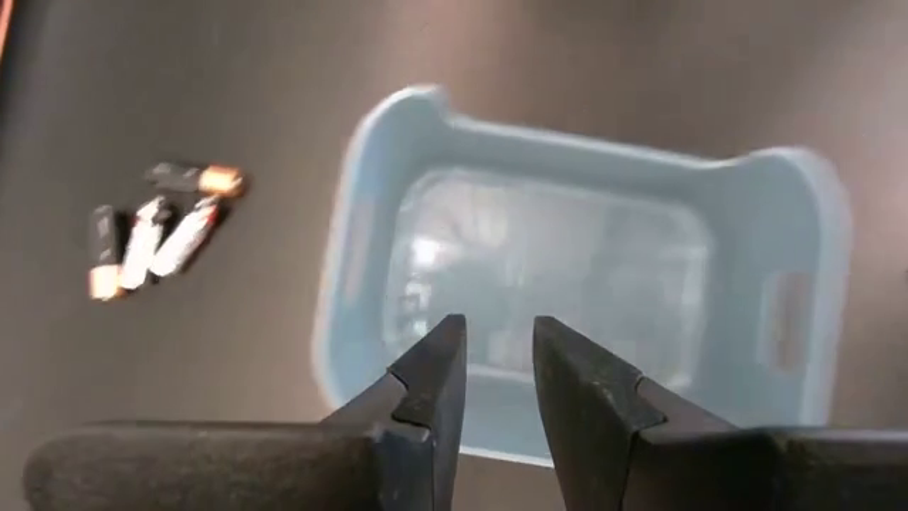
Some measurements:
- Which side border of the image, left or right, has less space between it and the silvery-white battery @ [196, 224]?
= left
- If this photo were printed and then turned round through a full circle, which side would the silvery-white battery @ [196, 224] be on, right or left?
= left
